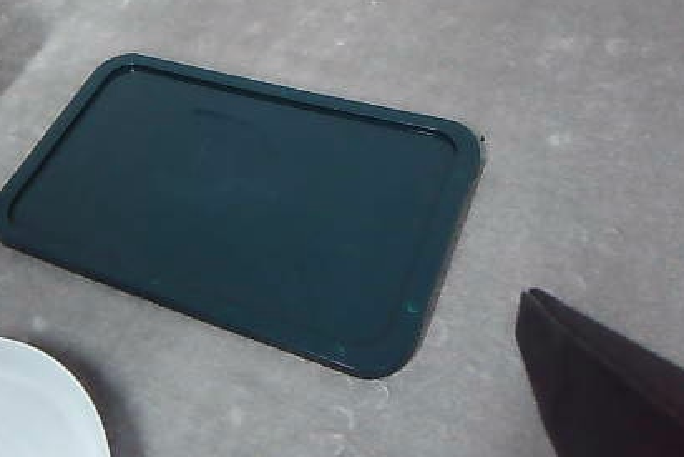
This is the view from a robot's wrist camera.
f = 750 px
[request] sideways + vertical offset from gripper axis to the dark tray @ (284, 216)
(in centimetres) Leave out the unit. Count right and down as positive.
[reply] 2.4, 12.3
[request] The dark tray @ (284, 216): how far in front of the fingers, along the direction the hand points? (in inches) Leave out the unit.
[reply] 10.7
